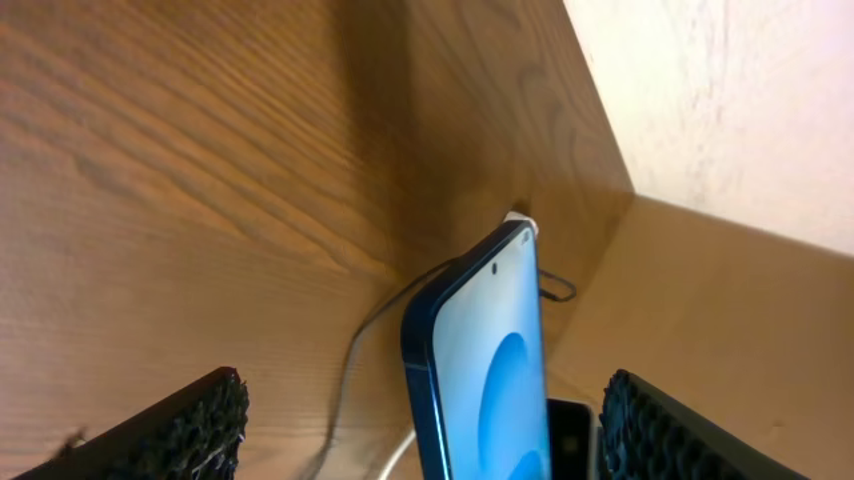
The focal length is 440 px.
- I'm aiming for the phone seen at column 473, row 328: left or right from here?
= right
